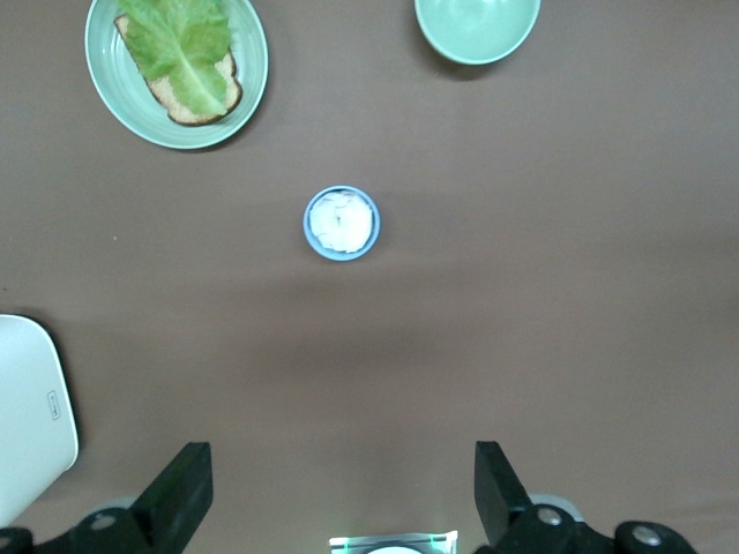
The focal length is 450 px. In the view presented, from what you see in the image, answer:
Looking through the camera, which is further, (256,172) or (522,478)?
(522,478)

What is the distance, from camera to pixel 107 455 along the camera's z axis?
0.633 metres

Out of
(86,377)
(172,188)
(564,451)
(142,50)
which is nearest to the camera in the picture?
(142,50)

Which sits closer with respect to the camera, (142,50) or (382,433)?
(142,50)

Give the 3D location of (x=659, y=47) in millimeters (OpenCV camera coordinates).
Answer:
(350, -286, 541)

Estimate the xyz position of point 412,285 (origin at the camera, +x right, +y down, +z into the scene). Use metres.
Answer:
(0.053, 0.005, 0.597)

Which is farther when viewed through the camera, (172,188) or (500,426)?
(500,426)

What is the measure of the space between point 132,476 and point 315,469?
0.870ft

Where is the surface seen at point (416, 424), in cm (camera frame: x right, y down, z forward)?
(6.2, 20.5, 64.5)

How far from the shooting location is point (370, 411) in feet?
2.089

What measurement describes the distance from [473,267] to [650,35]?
0.350 m

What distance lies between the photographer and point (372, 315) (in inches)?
23.76

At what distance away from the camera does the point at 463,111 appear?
548mm

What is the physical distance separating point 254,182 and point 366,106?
166mm

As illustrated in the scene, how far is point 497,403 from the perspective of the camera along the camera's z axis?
0.644m

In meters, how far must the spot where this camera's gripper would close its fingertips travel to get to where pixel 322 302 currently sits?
0.437

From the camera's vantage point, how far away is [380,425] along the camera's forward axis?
2.108 feet

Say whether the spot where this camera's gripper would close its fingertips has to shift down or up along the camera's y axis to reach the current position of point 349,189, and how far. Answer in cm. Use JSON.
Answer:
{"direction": "up", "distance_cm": 15.9}

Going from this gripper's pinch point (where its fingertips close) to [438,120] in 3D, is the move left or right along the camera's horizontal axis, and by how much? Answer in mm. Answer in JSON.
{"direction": "right", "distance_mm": 90}

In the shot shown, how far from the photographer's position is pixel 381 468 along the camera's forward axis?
2.165ft

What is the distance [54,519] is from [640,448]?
88.0 cm

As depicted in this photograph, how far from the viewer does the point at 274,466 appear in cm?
65.0

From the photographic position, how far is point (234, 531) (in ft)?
2.209

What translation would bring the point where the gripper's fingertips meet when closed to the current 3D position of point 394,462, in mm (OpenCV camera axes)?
(41, 204, 494)

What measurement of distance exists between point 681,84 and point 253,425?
718 millimetres

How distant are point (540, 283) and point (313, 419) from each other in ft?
1.209

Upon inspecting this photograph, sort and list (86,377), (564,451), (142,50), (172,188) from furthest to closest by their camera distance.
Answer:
(564,451)
(86,377)
(172,188)
(142,50)
